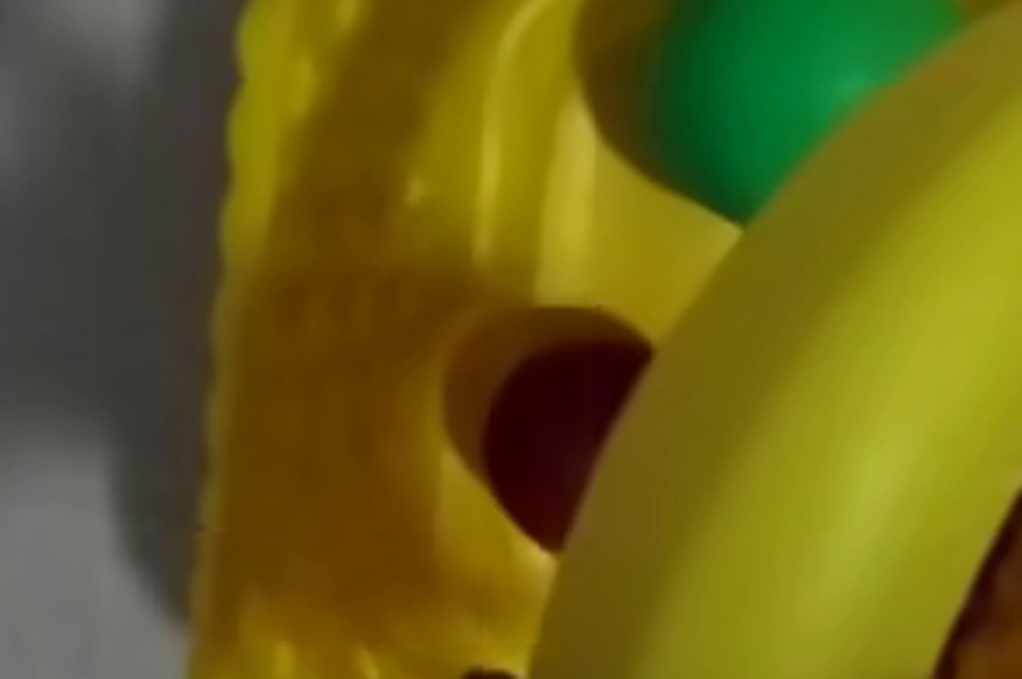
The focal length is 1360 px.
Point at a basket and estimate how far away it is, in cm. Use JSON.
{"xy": [313, 162], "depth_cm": 23.1}
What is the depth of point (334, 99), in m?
0.232
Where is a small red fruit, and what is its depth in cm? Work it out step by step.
Pixel: (568, 414)
Edge pixels: (505, 514), (591, 330)
Span in pixels = sqrt((591 - 505)^2 + (514 - 330)^2) = 203 px
Actual span ≈ 4.3 cm
Distance from the camera = focal length * actual span / span in pixels = 1360 * 4.3 / 203 = 28.8 cm
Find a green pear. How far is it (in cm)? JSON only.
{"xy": [789, 50], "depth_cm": 25.1}
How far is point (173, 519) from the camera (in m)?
0.320
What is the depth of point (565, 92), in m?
0.286
